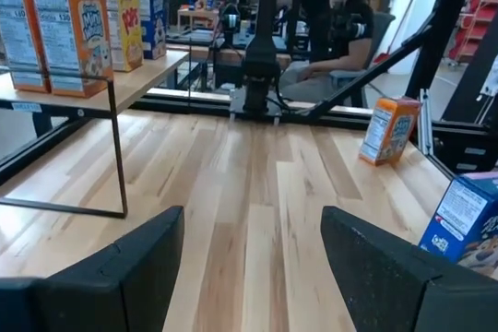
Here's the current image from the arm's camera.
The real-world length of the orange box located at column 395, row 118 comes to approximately 12.9 centimeters.
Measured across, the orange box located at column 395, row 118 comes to 7.9 centimeters.
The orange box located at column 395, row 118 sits 52.0 centimeters from the camera.
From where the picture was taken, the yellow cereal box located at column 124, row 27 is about 43.7 centimeters away.
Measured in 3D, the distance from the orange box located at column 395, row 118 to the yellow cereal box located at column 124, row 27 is 46.9 centimeters.
